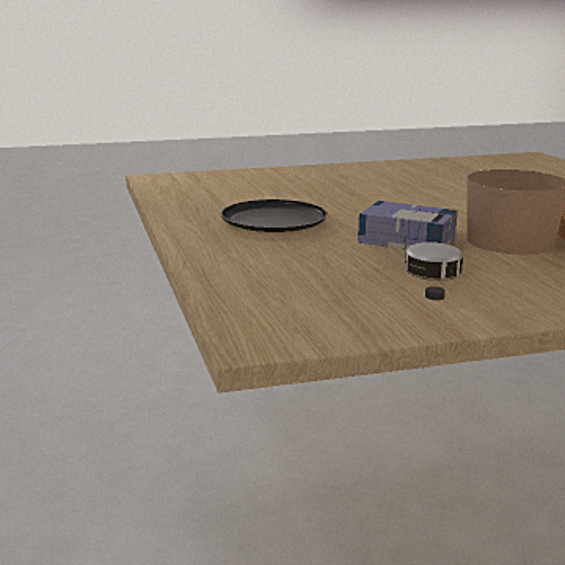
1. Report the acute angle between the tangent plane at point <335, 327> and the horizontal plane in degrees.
0
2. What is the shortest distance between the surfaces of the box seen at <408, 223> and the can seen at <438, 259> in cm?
4.4
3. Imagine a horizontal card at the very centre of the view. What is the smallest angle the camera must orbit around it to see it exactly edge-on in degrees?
21
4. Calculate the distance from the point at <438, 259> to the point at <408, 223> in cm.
14.8
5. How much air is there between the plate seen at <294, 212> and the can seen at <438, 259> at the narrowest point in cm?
22.5
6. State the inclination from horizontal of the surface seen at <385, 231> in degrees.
90
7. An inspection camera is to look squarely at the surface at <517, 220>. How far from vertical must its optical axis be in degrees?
85
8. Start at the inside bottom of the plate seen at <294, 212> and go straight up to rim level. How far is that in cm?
1.3
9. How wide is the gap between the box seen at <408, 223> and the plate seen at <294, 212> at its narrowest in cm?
8.7
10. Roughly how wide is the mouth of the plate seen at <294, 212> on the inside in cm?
19.4
